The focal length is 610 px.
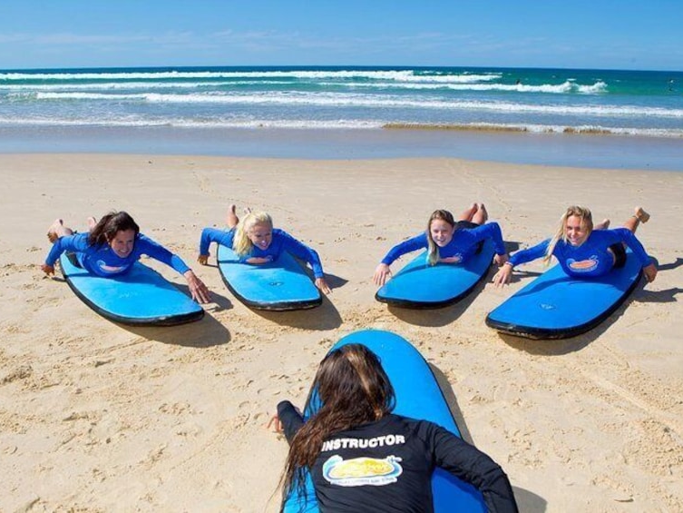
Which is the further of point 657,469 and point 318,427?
point 657,469

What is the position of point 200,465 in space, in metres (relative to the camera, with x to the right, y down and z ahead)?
(-0.86, 1.28, 3.74)

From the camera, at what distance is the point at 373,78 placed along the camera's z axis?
4901 cm

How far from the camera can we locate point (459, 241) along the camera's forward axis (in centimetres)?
672

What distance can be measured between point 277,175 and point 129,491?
9124mm

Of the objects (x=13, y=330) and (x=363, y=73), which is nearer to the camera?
(x=13, y=330)

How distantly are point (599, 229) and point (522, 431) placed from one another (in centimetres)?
299

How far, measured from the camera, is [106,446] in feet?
12.9

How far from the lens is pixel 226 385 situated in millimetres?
4662

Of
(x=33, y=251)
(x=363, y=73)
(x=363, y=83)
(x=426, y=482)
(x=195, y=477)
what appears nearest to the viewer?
(x=426, y=482)

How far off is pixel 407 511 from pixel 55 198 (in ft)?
30.7

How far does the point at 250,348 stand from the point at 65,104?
27.6m

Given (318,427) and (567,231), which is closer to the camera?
(318,427)

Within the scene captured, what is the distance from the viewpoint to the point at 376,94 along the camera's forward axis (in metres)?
34.3

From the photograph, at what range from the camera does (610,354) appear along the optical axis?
5.15m

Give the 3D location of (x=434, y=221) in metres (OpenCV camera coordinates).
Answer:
(0.97, -0.36, 6.40)

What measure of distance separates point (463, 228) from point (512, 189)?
4383mm

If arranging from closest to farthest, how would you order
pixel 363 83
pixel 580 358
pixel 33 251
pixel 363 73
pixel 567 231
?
pixel 580 358 < pixel 567 231 < pixel 33 251 < pixel 363 83 < pixel 363 73

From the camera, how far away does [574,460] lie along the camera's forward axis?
3.78 metres

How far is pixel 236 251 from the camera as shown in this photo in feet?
21.7

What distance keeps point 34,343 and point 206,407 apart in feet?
6.32

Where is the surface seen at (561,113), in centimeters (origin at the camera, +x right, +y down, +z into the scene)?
(925, -604, 2564)

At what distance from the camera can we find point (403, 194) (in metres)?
10.7
